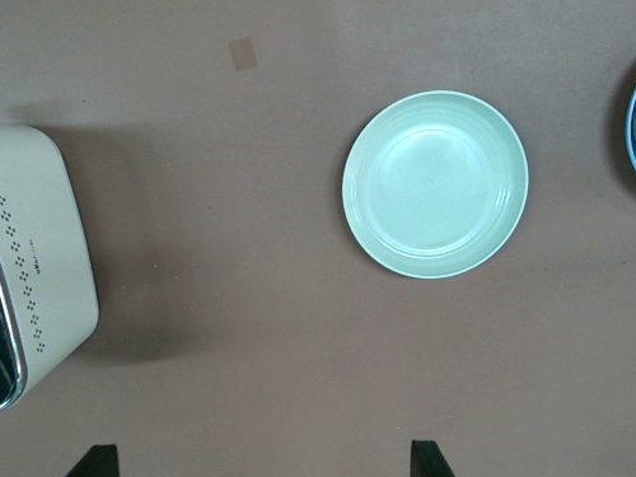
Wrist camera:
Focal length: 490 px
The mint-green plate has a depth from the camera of 539mm.
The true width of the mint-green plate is 200mm.
